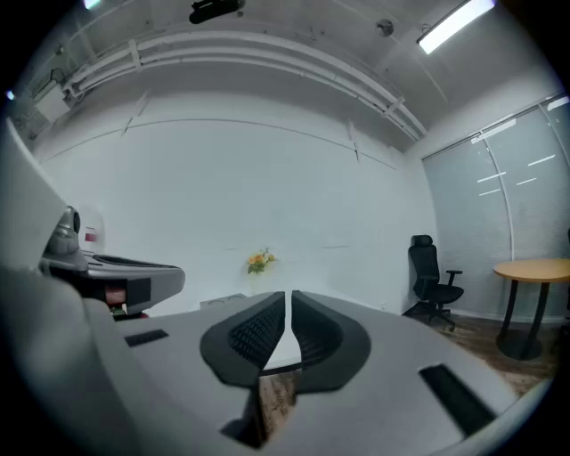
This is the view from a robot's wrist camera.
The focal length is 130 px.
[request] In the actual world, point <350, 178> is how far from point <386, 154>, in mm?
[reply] roughly 1083 mm
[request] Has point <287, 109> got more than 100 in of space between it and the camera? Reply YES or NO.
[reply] NO
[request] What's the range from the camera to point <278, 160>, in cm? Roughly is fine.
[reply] roughly 102 cm
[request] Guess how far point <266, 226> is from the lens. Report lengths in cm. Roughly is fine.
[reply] roughly 93 cm
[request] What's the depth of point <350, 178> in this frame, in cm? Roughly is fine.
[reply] roughly 125 cm
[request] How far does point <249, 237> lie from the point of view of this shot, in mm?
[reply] roughly 882 mm
